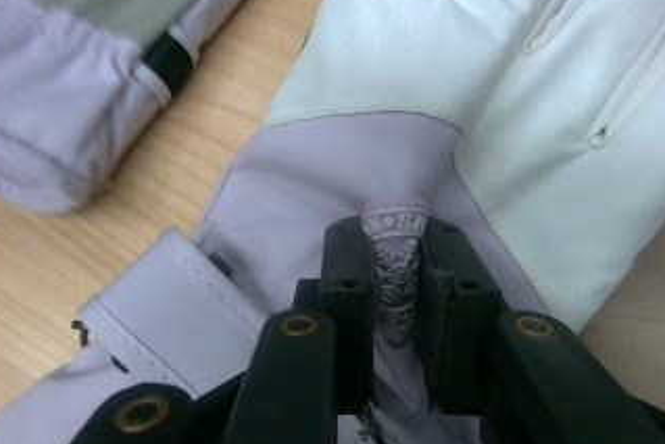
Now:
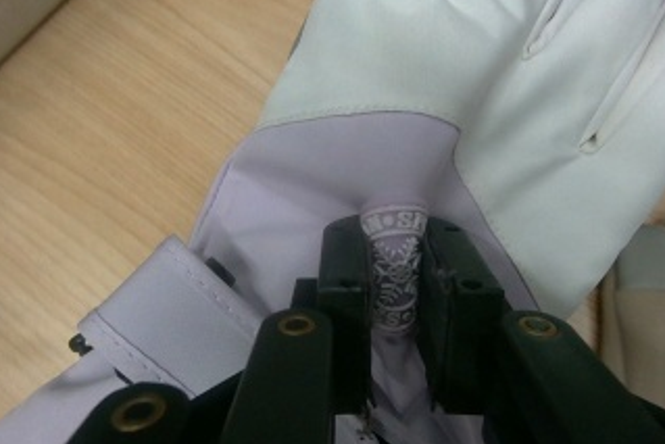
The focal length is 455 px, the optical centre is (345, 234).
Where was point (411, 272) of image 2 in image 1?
moved
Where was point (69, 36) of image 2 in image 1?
out of view
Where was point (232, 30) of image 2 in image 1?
out of view
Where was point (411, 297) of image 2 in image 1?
moved
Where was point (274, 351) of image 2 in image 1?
on the gripper
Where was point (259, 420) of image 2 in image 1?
on the gripper
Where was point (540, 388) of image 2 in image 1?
on the gripper
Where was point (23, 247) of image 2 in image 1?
out of view
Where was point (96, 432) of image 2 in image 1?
on the gripper
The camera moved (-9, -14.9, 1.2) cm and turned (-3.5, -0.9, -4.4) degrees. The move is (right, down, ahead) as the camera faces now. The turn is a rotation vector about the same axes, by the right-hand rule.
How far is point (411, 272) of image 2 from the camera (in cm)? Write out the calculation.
Same point in image 1: it moved, so can't triangulate
Depth by eye ~ 9.7 cm
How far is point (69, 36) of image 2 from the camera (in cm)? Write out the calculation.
Same point in image 1: out of view, so can't triangulate
Depth by eye ~ 23.2 cm
